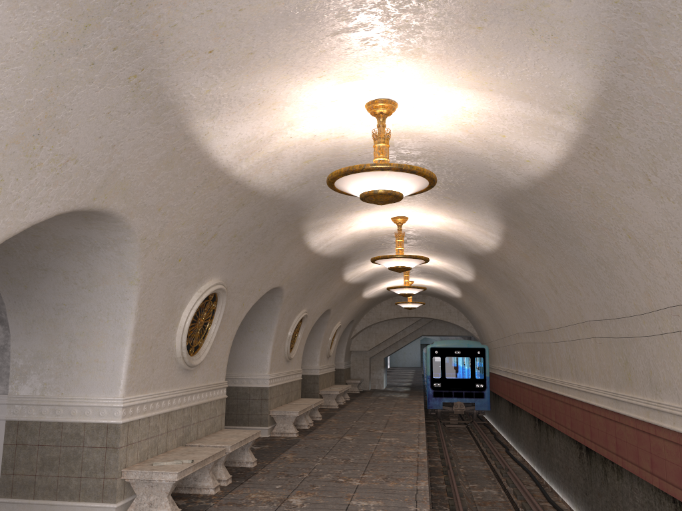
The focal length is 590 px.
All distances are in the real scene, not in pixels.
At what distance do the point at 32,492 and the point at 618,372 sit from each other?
6935 mm

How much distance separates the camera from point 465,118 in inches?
220

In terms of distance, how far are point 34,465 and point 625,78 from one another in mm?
6427

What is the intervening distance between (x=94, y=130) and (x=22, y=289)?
9.43 feet

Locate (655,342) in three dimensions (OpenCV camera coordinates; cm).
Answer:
(330, 92, 620)

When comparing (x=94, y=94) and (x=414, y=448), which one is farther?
(x=414, y=448)

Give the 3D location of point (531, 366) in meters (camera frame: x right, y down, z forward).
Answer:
(4.37, 2.57, 13.58)

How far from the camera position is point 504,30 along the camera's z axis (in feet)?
13.0

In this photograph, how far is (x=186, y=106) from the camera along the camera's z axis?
454 cm

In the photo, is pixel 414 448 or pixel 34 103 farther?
pixel 414 448

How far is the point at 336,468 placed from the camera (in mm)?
8776

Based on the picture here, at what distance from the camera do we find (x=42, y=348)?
6268 millimetres

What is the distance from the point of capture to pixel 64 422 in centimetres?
613

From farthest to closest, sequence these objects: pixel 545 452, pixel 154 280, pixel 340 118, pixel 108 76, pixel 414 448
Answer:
pixel 545 452, pixel 414 448, pixel 154 280, pixel 340 118, pixel 108 76

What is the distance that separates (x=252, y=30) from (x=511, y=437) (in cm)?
1624

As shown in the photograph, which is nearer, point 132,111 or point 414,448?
point 132,111

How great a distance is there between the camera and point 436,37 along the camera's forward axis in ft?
14.0

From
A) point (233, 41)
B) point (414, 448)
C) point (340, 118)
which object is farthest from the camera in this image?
point (414, 448)

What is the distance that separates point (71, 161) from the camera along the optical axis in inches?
162

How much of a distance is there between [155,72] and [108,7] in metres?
0.71

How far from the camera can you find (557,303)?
31.4 ft

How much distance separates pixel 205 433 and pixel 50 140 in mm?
5638

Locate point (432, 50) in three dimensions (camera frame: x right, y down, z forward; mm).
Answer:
(692, -1548, 4466)
